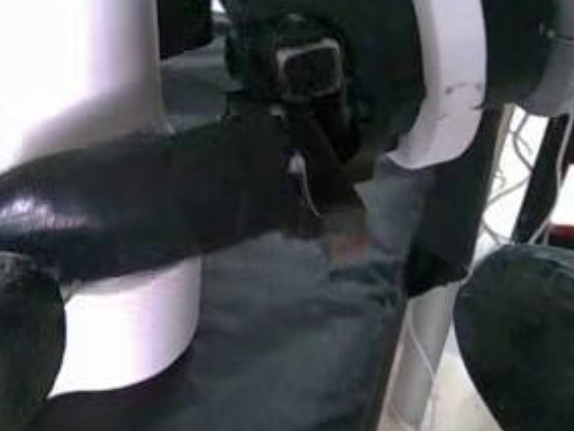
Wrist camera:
<question>what's the real distance the spot at <354, 85> to the spot at <300, 61>
Use cm. Number only.</question>
<answer>1.5</answer>
<question>How far into the scene is the spot at <1, 314>, counting from the camera? Use cm. Number only.</question>
<answer>7.8</answer>
<question>Can you see whether the spot at <15, 63> or the spot at <172, 417> is farther from the camera?</question>
<answer>spot at <172, 417></answer>
<question>ok so the spot at <304, 363> and the spot at <354, 85>, which one is further away from the camera in this shot</question>
<answer>spot at <304, 363></answer>
<question>What's the z-distance of the spot at <7, 39> from the camera? Use cm. Number only.</question>
<answer>14.7</answer>
<question>Would the spot at <300, 61> be more than 9 centimeters from the camera in this shot?</question>
<answer>Yes</answer>
<question>Taking depth into account, what's the distance between the spot at <7, 39> and the spot at <1, 314>? Use cm. Number only.</question>
<answer>8.5</answer>
